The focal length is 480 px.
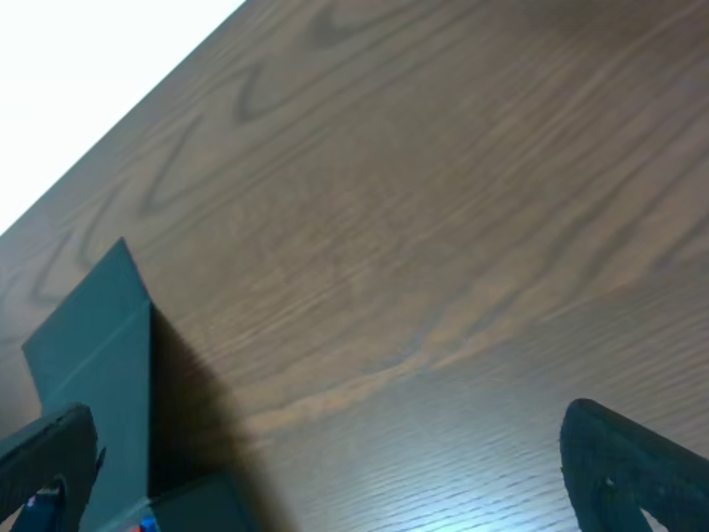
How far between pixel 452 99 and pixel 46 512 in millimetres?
319

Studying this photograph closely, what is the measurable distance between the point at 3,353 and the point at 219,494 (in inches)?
14.02

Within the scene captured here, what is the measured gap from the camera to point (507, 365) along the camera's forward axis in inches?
11.97

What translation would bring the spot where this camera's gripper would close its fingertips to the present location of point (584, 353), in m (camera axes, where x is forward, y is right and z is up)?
(0.192, 0.140, -0.017)

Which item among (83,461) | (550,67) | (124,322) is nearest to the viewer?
(83,461)

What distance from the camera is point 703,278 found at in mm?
266

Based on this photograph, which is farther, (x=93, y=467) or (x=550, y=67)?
(x=550, y=67)

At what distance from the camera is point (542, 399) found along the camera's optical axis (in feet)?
0.97

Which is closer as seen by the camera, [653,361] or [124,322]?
[653,361]

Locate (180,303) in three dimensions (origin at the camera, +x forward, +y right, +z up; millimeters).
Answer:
(424, -157, -34)

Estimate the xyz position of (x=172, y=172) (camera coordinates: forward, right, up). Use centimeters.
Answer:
(44.0, -17.2, 8.8)

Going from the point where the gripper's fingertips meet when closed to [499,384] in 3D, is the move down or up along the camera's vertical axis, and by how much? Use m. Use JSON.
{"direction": "down", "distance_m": 0.040}

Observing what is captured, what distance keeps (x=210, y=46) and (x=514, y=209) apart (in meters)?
0.31

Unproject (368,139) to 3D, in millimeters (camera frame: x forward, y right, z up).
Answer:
(355, 10, 93)

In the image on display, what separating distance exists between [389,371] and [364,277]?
0.07m

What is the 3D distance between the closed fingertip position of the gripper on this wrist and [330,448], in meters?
0.28

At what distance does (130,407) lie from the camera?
38.0 centimetres

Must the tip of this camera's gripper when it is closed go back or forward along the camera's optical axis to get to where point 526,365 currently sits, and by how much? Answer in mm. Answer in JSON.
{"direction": "forward", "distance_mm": 205}

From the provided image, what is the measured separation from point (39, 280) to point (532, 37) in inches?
21.23

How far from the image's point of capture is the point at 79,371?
47.4 cm

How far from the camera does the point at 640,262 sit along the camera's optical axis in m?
0.28

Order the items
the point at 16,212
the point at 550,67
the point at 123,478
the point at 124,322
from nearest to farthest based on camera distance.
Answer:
the point at 550,67 < the point at 123,478 < the point at 124,322 < the point at 16,212

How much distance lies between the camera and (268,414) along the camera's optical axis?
0.38 meters

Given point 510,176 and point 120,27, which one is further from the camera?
point 120,27

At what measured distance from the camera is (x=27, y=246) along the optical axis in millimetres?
533

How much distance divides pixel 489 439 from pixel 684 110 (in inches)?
8.65

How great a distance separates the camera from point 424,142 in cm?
33.7
